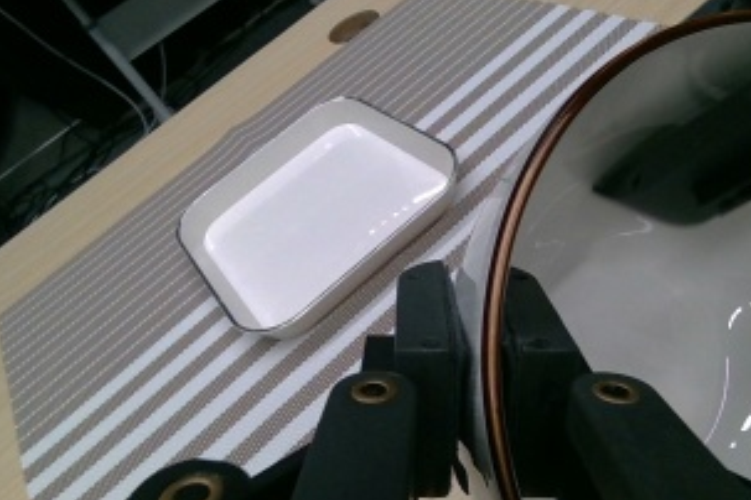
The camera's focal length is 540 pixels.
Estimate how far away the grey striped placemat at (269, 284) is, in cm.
32.6
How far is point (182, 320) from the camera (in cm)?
32.2
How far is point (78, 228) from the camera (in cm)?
43.6
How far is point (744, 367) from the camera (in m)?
0.135
